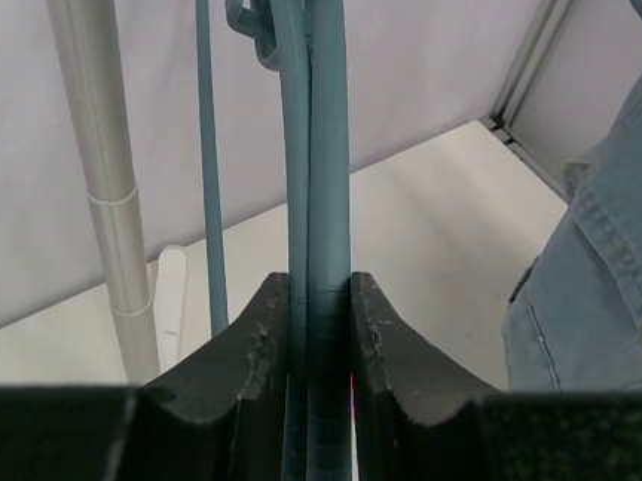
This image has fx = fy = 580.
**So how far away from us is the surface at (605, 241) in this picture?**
approximately 0.343 meters

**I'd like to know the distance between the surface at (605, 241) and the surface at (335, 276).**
approximately 0.265 meters

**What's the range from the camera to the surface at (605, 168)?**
approximately 0.347 meters

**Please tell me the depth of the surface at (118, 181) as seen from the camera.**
approximately 0.232 meters

